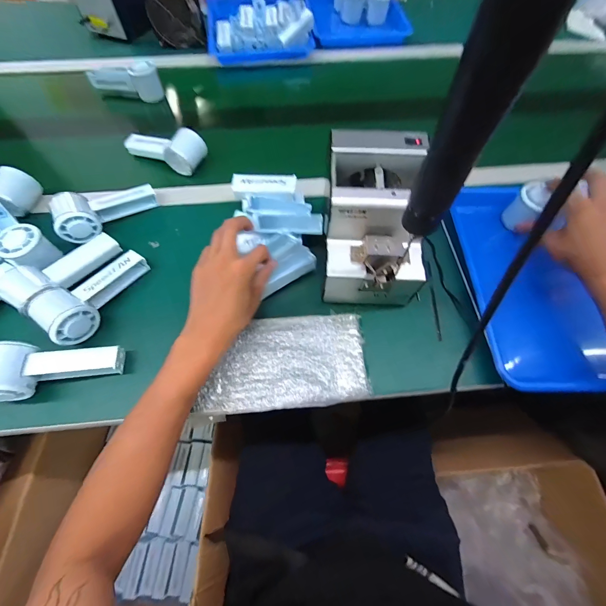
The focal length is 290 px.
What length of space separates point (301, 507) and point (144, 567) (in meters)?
0.517

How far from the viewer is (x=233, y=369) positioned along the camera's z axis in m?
0.385

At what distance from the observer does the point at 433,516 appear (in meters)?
0.474

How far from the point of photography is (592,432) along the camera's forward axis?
0.610 m

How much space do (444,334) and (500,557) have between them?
31.86 inches

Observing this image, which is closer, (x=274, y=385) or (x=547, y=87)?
(x=274, y=385)

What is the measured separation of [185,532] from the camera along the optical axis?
74.0 centimetres

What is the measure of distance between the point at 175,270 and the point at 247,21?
65.2 cm

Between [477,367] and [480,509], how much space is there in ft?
2.270

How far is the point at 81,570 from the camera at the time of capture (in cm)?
24.3

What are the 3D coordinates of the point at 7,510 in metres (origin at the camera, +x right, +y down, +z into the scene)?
(-0.600, 0.422, 0.596)

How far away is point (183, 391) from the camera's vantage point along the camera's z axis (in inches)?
12.40

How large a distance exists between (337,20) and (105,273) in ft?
3.149

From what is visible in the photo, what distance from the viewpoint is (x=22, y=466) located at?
0.643 m

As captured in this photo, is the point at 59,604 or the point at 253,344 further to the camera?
the point at 253,344

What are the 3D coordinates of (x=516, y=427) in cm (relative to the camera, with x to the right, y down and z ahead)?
(54.5, 31.9, 74.8)

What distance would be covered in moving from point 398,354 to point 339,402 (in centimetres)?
12.2

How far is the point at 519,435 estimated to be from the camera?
75.2 centimetres

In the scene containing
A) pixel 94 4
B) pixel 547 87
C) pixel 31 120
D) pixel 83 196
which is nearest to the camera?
pixel 83 196

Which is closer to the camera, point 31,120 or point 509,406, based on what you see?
point 509,406

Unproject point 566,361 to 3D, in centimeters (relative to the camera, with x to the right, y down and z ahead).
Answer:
(39.1, 8.6, 43.4)

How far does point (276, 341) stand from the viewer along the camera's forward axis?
0.403 metres

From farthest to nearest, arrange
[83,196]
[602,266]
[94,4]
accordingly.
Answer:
[94,4], [83,196], [602,266]
